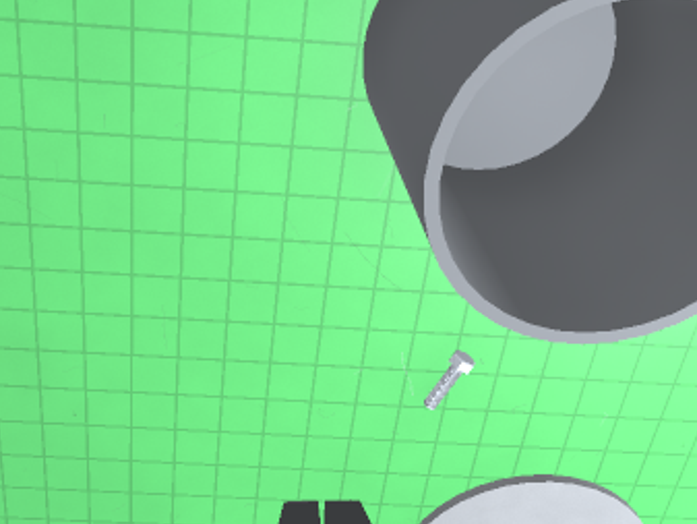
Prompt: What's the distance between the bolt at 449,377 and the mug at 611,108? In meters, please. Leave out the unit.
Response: 0.107

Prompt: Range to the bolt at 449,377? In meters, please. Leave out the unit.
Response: 0.291

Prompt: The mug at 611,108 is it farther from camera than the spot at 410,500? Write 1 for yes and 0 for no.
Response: 0

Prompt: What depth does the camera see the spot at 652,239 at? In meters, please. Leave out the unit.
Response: 0.197

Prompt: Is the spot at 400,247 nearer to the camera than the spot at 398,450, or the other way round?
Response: spot at 400,247

